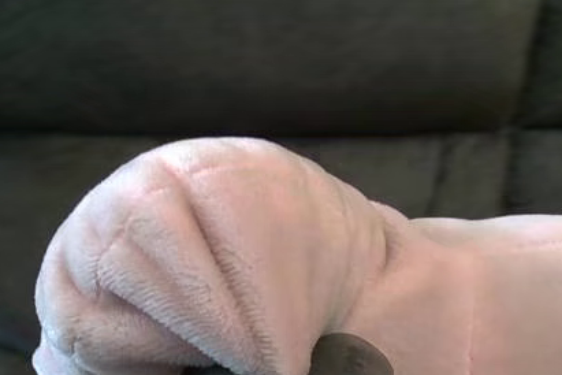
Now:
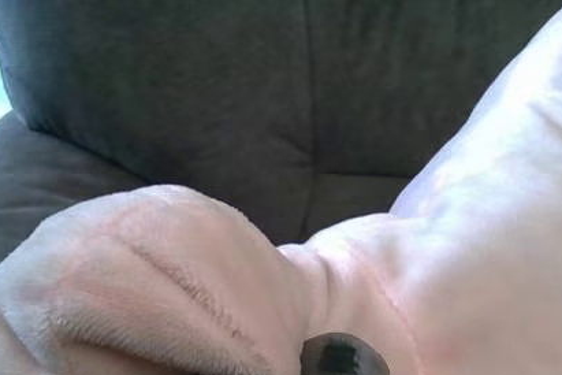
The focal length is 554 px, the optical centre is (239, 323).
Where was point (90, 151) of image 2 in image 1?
out of view
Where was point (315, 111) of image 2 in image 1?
hidden
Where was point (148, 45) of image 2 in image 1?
[29, 242]
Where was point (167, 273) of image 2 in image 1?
moved
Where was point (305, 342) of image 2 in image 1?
moved
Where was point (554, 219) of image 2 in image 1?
out of view
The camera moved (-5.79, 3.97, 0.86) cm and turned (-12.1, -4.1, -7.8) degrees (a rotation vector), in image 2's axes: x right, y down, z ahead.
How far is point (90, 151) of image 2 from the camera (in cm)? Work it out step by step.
Match in image 1: out of view, so can't triangulate
Depth: about 53.2 cm
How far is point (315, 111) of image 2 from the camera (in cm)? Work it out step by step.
Match in image 1: hidden, so can't triangulate
Depth: about 52.3 cm
